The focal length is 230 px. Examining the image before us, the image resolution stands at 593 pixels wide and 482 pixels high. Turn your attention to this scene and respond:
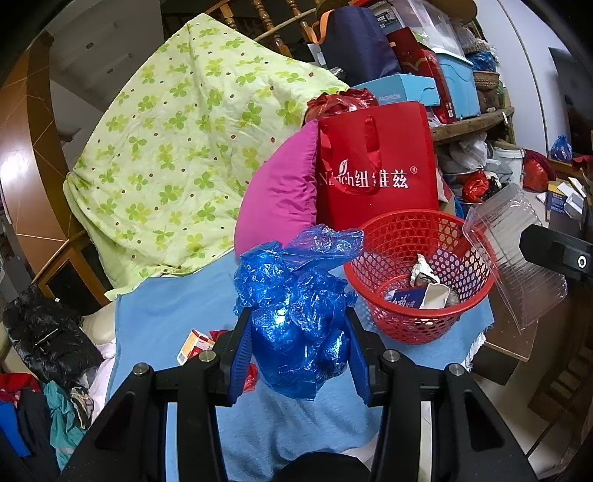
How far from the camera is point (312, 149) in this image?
492 millimetres

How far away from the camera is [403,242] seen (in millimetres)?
411

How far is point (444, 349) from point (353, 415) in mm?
181

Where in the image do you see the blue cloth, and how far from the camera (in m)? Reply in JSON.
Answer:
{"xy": [174, 307], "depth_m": 0.669}

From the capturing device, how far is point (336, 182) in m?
0.518

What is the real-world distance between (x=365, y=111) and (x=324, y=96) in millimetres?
234

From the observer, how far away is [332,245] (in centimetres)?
15.1

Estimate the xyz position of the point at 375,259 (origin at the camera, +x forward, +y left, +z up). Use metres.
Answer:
(0.412, -0.151, -0.009)

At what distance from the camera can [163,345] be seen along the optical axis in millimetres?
527

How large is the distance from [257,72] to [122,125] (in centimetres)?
77.4

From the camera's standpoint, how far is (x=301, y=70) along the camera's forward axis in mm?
645

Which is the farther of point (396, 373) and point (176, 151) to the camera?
point (176, 151)

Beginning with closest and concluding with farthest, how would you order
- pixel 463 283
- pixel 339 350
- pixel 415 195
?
1. pixel 339 350
2. pixel 463 283
3. pixel 415 195

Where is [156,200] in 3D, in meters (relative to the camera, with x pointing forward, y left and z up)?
(0.970, 0.701, 0.274)

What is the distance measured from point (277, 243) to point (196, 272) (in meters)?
0.794

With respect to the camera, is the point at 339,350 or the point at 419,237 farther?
the point at 419,237

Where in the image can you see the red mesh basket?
[418,274]

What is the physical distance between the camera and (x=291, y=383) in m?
0.101

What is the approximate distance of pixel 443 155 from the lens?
3.270 feet
